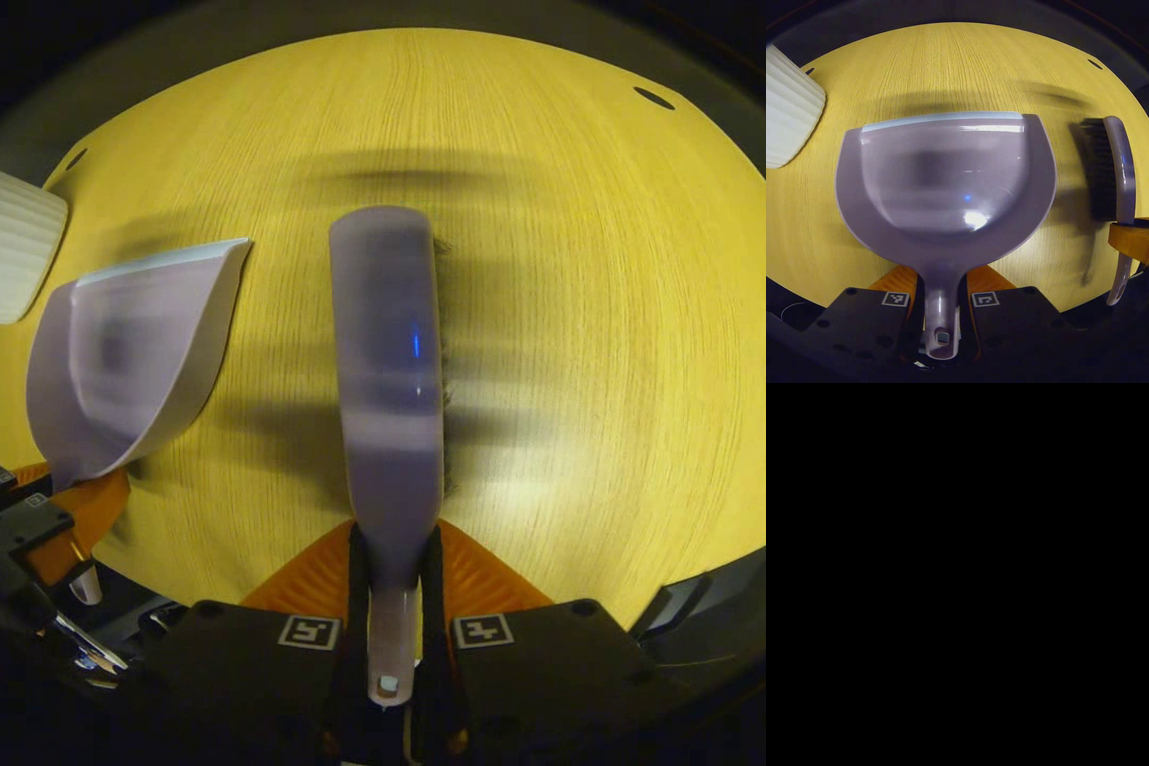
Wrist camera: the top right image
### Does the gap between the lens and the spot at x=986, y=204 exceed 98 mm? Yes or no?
Yes

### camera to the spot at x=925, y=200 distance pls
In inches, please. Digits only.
6.2

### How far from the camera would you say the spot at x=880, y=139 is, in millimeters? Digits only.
154

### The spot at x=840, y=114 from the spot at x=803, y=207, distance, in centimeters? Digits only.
16.4

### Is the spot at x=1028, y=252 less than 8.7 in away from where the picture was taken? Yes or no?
Yes

